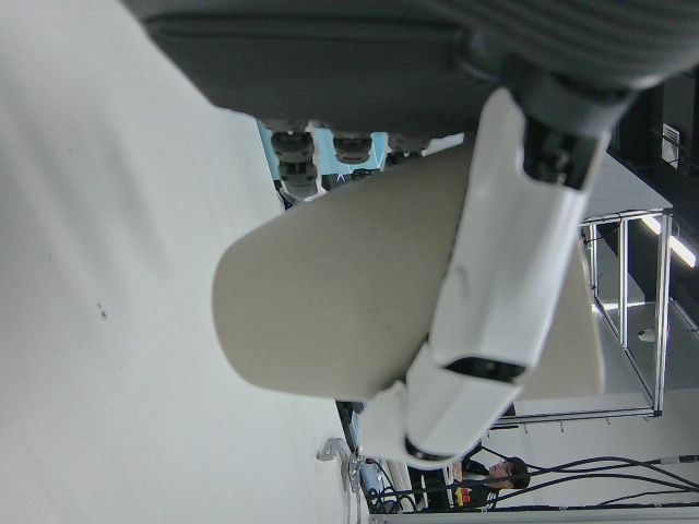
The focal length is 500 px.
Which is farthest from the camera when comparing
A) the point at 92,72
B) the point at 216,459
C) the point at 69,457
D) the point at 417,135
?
the point at 216,459

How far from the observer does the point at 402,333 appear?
0.415 feet

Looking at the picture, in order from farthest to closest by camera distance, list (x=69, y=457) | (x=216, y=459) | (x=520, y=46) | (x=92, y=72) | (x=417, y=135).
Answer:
(x=216, y=459), (x=92, y=72), (x=69, y=457), (x=417, y=135), (x=520, y=46)

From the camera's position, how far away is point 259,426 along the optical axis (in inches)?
17.95

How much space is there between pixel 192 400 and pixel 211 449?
1.76 inches

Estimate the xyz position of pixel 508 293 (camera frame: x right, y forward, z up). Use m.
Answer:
(0.029, 0.095, -0.006)

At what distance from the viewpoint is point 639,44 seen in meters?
0.072

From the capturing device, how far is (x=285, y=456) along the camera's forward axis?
506mm

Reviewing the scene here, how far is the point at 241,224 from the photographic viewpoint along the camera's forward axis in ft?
1.558

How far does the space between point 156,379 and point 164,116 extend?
189mm

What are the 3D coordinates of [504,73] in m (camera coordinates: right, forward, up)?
(0.026, 0.086, 0.032)

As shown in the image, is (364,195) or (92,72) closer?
(364,195)

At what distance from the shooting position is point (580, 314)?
11.7cm

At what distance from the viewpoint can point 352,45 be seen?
87 mm

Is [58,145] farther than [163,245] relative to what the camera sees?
No

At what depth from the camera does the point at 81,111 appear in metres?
0.287

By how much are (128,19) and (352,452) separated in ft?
2.036

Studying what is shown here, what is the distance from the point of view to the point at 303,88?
98 millimetres

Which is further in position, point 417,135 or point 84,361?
point 84,361

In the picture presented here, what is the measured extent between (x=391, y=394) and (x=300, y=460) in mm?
459

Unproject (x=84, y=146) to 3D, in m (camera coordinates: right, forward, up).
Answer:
(-0.152, 0.287, 0.064)

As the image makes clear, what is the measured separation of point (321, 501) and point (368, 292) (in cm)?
54.3

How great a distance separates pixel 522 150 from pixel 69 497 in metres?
0.267
